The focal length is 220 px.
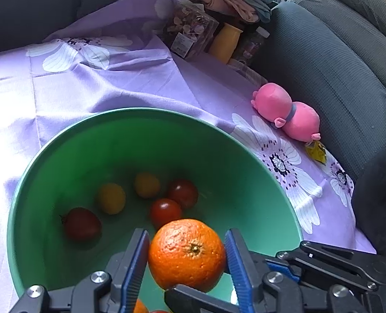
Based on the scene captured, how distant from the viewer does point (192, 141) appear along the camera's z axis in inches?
8.00

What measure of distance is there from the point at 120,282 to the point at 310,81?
2.158 feet

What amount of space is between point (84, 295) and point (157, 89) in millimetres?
325

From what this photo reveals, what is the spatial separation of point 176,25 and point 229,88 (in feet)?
0.63

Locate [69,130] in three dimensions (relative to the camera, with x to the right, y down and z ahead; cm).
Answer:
(-8.3, -1.9, 13.5)

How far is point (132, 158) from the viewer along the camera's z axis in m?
0.20

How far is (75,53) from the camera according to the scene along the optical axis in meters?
0.29

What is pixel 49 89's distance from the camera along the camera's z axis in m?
0.25

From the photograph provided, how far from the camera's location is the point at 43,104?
0.23 m

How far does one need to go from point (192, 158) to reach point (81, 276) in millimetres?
144

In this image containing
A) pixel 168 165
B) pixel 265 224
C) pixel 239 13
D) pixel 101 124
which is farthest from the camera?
pixel 239 13

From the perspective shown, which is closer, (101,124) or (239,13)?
(101,124)

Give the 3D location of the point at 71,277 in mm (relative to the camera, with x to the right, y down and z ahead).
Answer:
(-92, 88, 130)

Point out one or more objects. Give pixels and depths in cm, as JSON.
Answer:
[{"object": "orange", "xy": [186, 254], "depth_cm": 9.7}, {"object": "pink toy", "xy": [287, 116], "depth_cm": 45.8}, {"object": "grey sofa", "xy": [335, 61], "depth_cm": 53.3}, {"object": "green bowl", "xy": [79, 160], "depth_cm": 15.5}]

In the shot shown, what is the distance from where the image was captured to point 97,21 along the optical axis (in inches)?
14.83

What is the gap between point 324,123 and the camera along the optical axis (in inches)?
21.15

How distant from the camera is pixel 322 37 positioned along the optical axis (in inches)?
22.06
